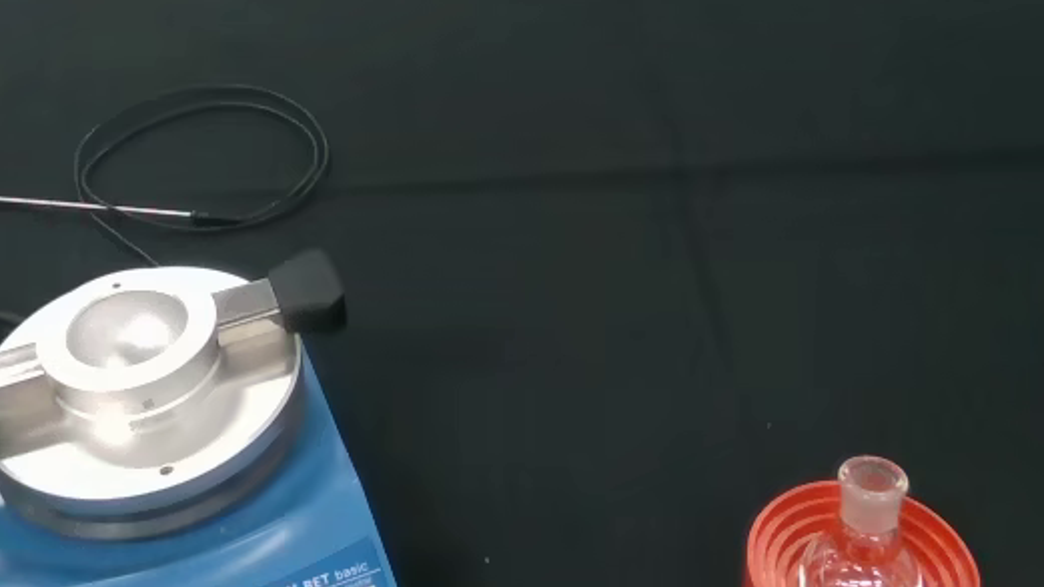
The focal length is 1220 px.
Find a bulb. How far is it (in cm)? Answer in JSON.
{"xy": [858, 569], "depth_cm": 50.8}
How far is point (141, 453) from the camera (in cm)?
52.0
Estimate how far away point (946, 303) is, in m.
0.71
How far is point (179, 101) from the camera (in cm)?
88.3
